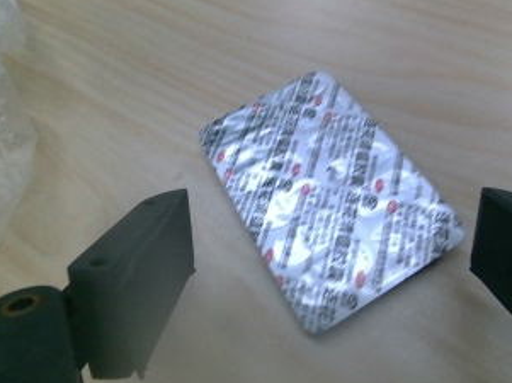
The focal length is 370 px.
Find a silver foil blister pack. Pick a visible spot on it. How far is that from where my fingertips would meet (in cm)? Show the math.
Where the fingertips would meet: pixel (329, 206), depth ~ 11.2 cm
Silver foil blister pack: pixel (329, 196), depth ~ 12.2 cm
Forward = object depth - fingertip depth = 12.2 - 11.2 = 1.0 cm
Right of the fingertips ~ 0.1 cm
Down from the fingertips ~ -0.3 cm
Distance = sqrt(forward**2 + right**2 + down**2) = sqrt(1.0**2 + 0.1**2 + (-0.3)**2) = 1.0 cm
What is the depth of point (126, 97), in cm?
16.5
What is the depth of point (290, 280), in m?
0.112
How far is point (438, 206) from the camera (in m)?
0.117
